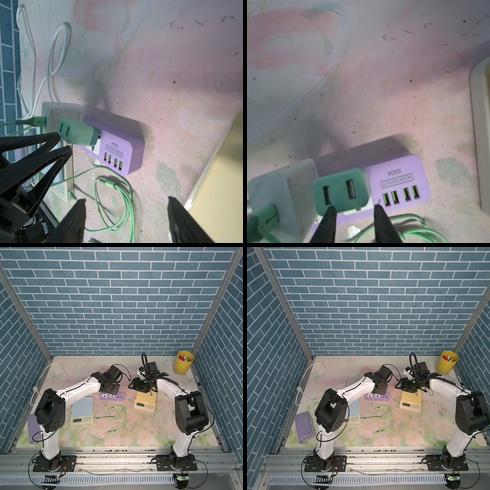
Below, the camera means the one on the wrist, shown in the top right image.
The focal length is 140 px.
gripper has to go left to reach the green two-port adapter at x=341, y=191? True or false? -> true
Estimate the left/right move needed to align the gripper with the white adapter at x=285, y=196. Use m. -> It's 0.049 m to the left.
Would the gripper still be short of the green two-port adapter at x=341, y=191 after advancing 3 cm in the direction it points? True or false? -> false
